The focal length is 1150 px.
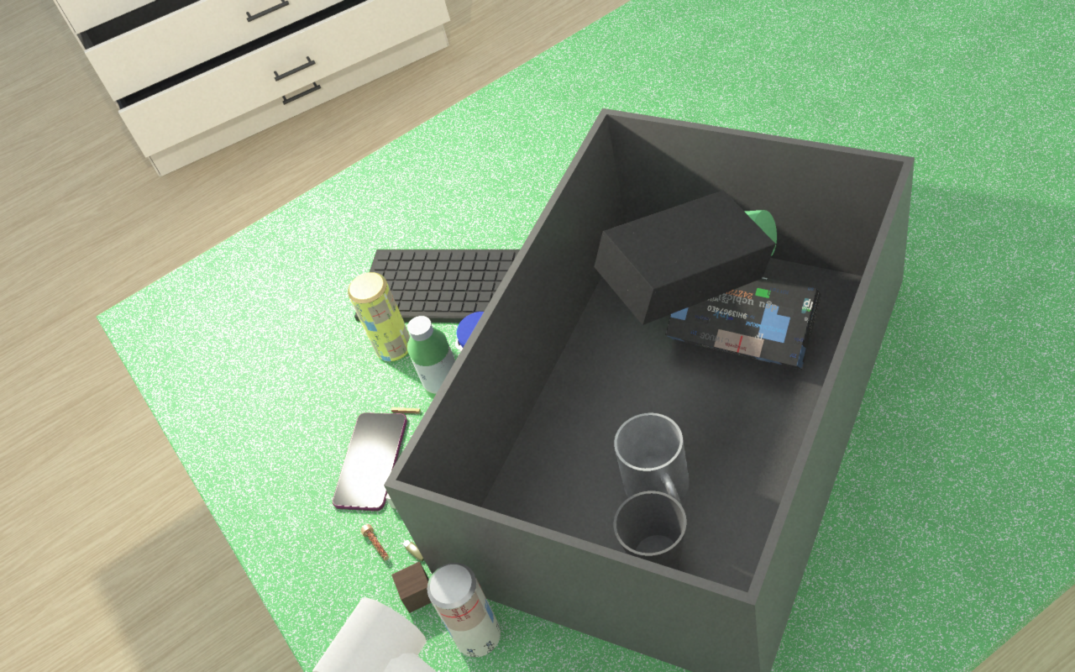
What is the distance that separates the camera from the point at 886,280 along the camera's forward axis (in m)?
1.364

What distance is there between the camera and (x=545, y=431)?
146.6cm

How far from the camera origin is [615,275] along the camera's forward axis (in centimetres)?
130.3

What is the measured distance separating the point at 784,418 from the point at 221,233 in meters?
1.982

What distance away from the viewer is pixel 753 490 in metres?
1.359

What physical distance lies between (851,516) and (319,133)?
2236mm

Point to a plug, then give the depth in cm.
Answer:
(413, 550), 138.8 cm

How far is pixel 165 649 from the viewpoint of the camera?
2.266 meters

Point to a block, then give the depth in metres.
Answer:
[412, 586], 1.324 metres

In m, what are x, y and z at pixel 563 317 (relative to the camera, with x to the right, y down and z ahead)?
(0.035, -0.025, 1.518)

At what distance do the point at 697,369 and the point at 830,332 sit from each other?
0.177 meters

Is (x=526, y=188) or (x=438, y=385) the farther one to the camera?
(x=526, y=188)

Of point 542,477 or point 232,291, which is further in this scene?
point 232,291

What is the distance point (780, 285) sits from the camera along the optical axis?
4.712 ft

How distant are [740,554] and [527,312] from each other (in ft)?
1.254

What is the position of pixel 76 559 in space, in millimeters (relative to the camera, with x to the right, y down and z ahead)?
(-979, 474, 2440)

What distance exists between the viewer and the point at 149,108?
2895 mm

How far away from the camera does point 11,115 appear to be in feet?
11.515

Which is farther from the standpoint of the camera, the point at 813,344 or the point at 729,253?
the point at 813,344
